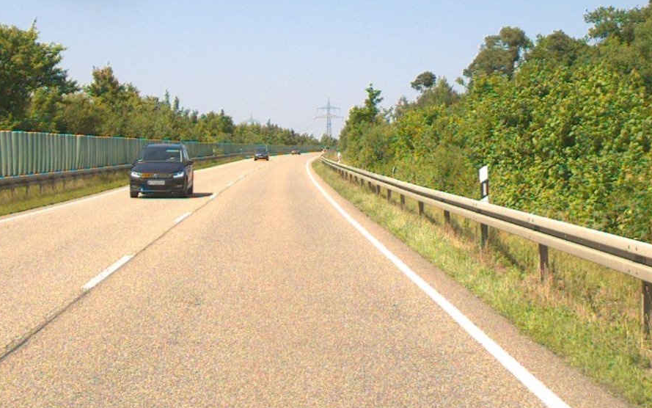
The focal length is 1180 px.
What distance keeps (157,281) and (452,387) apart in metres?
6.48

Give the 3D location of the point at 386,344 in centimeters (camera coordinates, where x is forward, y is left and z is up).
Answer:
(947, -48, -106)

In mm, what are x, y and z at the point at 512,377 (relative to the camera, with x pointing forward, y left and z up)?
(8187, -1273, -1127)

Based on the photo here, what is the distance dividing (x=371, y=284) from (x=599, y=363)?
522cm

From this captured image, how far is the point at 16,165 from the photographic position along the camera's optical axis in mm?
34013

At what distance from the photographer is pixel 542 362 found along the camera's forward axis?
874 centimetres

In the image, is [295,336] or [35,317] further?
[35,317]

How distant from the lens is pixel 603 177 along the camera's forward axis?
2352 cm

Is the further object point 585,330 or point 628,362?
point 585,330

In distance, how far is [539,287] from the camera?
13.7 m

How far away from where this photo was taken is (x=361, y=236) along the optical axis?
2112 centimetres

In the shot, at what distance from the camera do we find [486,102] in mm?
36591

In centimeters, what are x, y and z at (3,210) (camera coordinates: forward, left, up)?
(2762, 757, -16)

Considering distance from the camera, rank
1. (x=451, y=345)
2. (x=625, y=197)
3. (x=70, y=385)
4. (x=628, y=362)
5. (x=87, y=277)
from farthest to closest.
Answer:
(x=625, y=197) > (x=87, y=277) > (x=451, y=345) > (x=628, y=362) > (x=70, y=385)

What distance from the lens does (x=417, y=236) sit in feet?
63.5

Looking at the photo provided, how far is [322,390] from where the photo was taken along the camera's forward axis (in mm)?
7661

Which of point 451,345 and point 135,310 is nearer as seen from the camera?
point 451,345

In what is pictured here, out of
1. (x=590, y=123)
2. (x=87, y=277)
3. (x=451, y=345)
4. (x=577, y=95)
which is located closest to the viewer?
(x=451, y=345)

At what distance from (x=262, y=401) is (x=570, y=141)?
20655 millimetres

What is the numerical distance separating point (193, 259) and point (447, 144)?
29.1 metres

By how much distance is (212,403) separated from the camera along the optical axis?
7.21 meters

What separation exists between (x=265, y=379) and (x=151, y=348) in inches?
57.9

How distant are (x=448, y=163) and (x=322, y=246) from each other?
70.5ft
